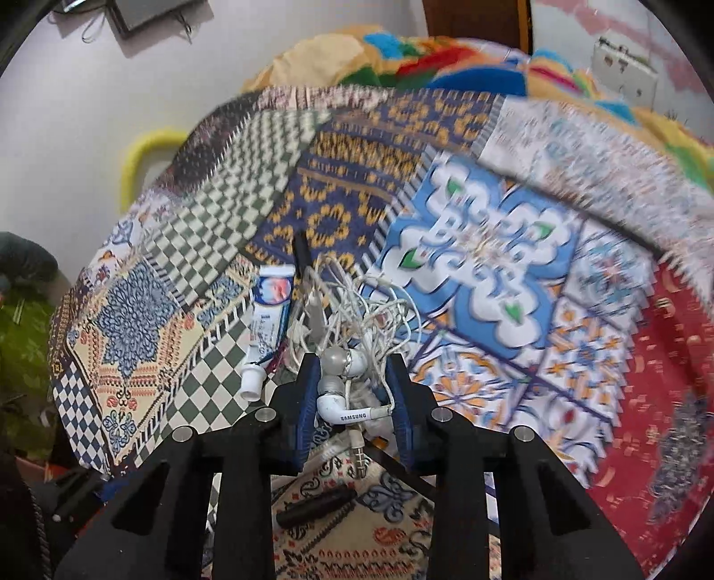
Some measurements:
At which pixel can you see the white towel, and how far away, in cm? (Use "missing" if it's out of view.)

missing

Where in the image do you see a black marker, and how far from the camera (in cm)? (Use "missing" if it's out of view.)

(317, 508), 12.2 cm

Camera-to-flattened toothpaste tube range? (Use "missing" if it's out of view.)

18.9 cm from the camera.

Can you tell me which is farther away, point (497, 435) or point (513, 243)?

Point (513, 243).

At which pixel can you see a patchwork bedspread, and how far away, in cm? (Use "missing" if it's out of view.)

(486, 250), 18.1 cm

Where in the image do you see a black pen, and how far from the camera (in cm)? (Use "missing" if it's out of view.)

(301, 254), 22.1 cm

